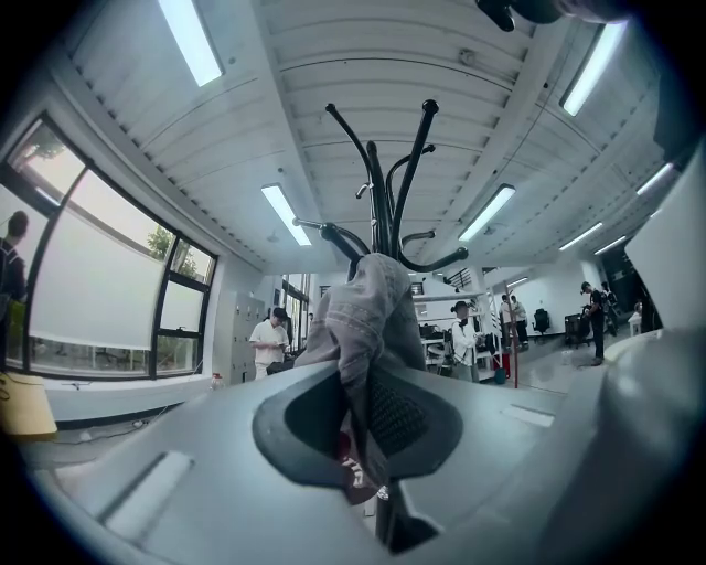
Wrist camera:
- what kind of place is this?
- it's a large indoor workspace, something like a lab or workshop, with a white ridged ceiling.
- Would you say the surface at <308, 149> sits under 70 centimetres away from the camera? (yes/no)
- no
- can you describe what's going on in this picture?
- a fisheye view from the gripper shows a black coat rack with a grey piece of fabric hanging in front of it, right by the gripper. behind it, several people are standing around a big room with equipment in the background. there are large windows on the left and long bright lights on the ceiling.
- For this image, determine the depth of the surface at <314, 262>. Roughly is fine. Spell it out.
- three hundred eighty-three centimetres
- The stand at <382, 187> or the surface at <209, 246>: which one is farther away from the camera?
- the surface at <209, 246>
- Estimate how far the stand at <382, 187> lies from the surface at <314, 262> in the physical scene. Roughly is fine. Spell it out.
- three hundred sixty-six centimetres
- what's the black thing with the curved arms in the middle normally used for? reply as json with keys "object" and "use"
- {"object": "coat rack", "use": "hanging up coats, hats and other clothes"}
